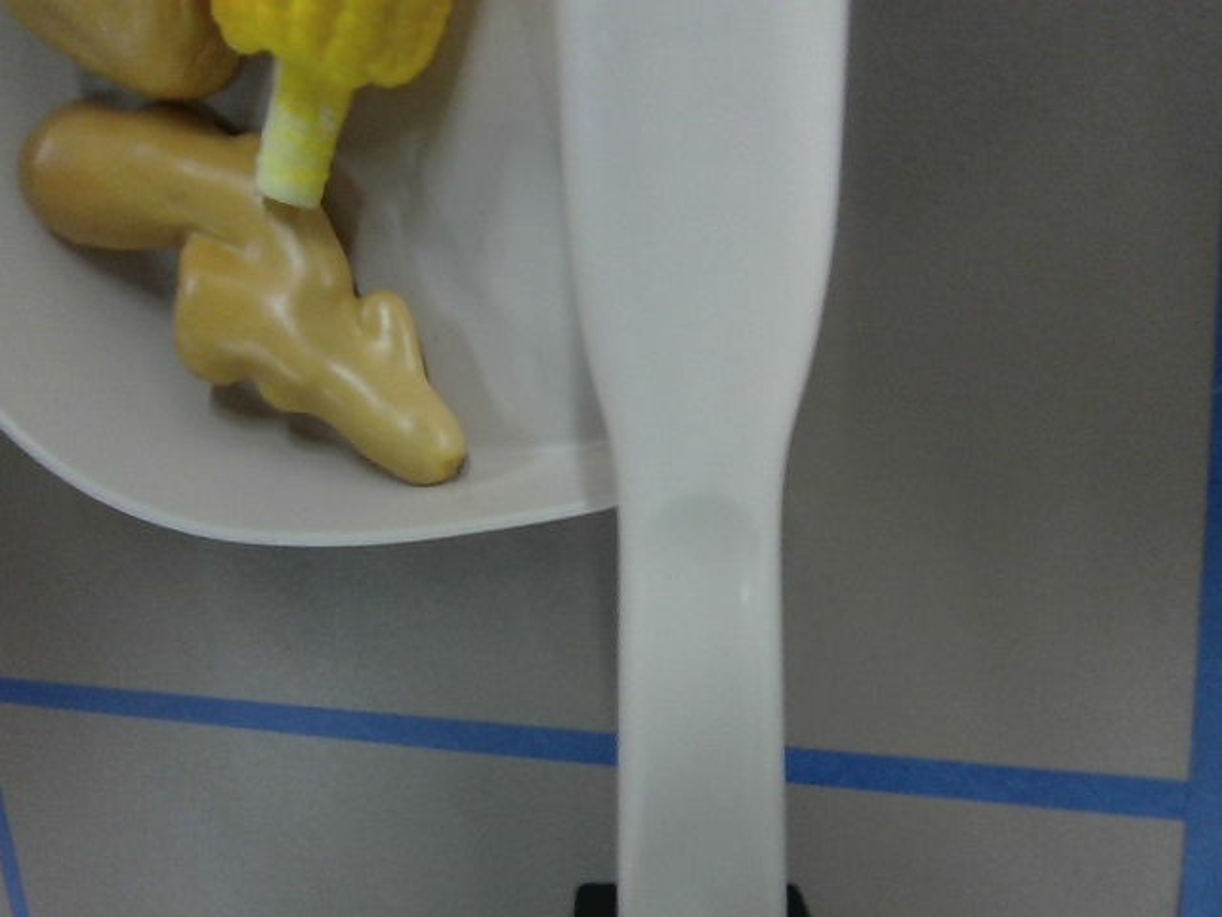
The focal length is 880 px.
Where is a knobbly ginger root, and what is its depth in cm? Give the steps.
Location: (270, 310)
Endpoints: (75, 103), (445, 479)
Size in the image = √((445 − 75)² + (479 − 103)²) = 528 px
True size ≈ 13.0 cm
Distance = focal length × true size / size in the image = 880 × 13.0 / 528 = 21.7 cm
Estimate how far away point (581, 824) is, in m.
0.252
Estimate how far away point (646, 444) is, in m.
0.132
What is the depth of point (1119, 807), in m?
0.202
